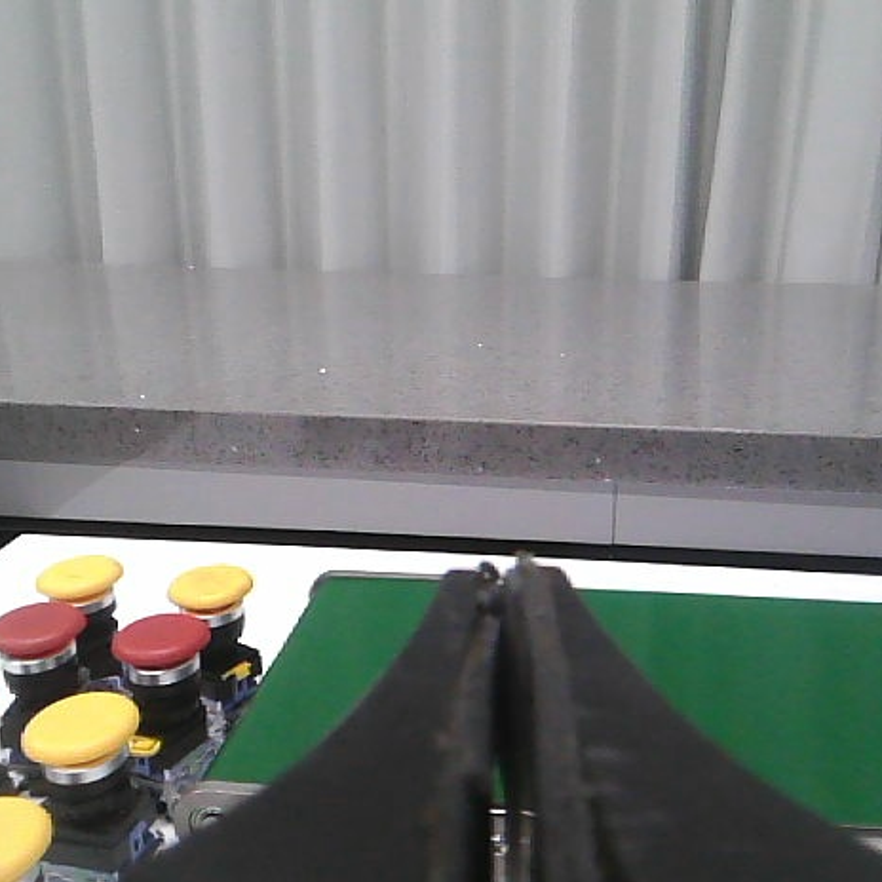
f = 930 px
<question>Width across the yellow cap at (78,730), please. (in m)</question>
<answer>Around 0.038m across.</answer>
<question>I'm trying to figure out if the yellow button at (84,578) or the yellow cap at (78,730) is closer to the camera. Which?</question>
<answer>The yellow cap, I think.</answer>
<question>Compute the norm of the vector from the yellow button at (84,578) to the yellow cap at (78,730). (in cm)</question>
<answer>Just about 12.5cm.</answer>
